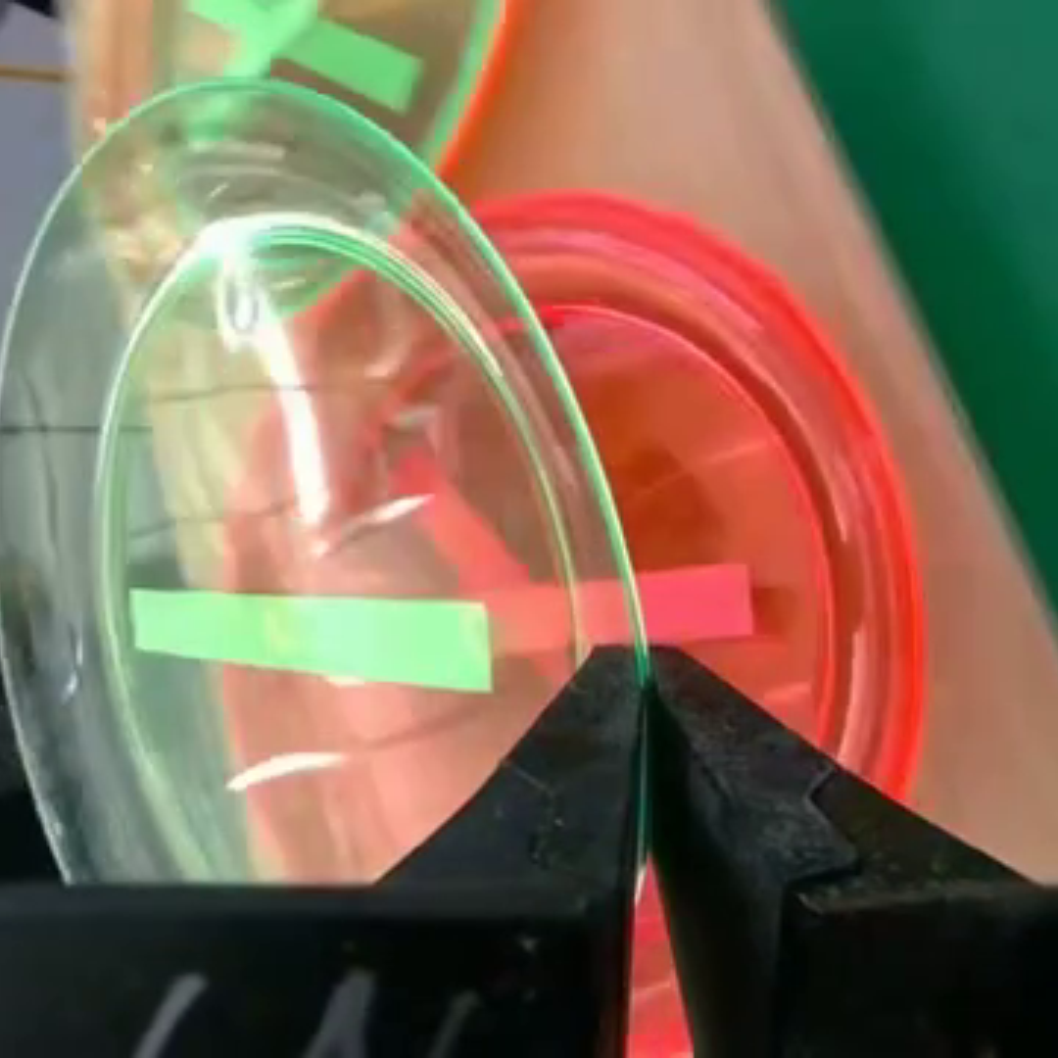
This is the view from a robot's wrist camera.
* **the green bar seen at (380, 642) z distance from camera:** 16 centimetres
